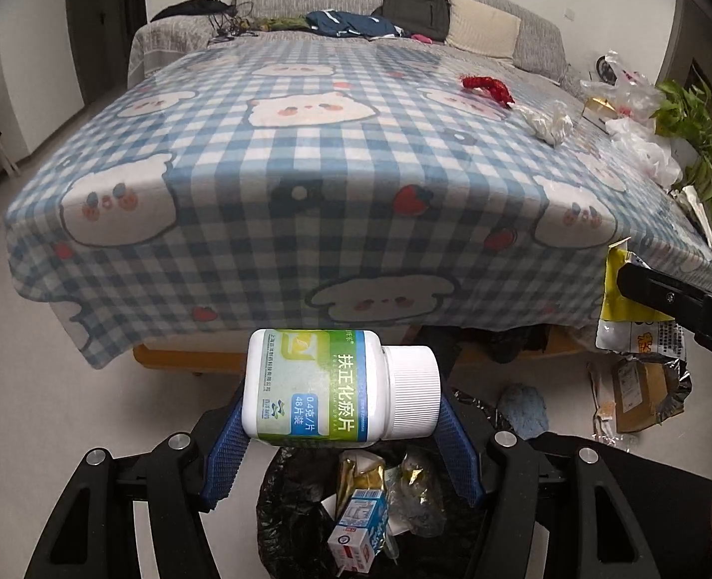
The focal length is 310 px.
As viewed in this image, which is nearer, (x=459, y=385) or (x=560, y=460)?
(x=560, y=460)

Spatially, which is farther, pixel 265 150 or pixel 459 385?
pixel 459 385

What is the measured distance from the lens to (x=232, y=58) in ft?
1.207

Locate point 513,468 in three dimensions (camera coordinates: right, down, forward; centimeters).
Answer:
(4.0, 4.3, 5.9)

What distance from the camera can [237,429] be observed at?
8.3cm

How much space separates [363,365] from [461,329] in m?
0.370

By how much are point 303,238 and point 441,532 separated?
0.430 meters

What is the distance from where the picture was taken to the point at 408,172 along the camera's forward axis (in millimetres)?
169

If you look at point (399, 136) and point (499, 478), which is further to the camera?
point (399, 136)

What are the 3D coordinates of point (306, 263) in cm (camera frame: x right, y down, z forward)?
(-3.4, -1.9, 21.2)

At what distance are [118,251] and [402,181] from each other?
7.90 inches

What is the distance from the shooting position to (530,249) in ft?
0.714

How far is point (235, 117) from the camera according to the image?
7.85 inches

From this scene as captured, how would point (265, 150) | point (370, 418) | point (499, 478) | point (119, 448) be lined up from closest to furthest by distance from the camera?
point (499, 478)
point (370, 418)
point (265, 150)
point (119, 448)

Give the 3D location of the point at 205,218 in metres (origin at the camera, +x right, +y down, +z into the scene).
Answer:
(-0.091, -0.044, 0.168)

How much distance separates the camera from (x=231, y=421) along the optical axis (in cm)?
8.1

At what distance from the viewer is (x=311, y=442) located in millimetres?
89

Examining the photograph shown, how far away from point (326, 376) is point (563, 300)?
0.312 m

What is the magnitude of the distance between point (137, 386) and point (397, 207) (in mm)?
619

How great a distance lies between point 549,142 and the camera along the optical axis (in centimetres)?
25.8

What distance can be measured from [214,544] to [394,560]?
12.10 inches

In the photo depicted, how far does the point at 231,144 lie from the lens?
0.172 metres

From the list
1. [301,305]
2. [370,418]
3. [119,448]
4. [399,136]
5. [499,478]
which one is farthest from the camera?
[119,448]
